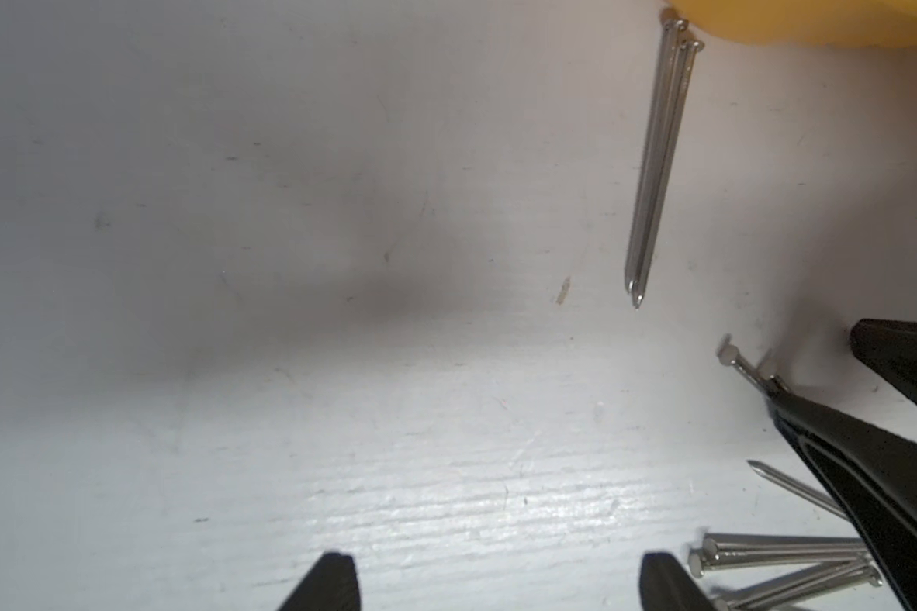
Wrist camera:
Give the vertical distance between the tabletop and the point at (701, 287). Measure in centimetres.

0.0

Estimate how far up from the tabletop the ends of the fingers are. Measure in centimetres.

5.7

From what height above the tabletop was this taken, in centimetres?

14.2

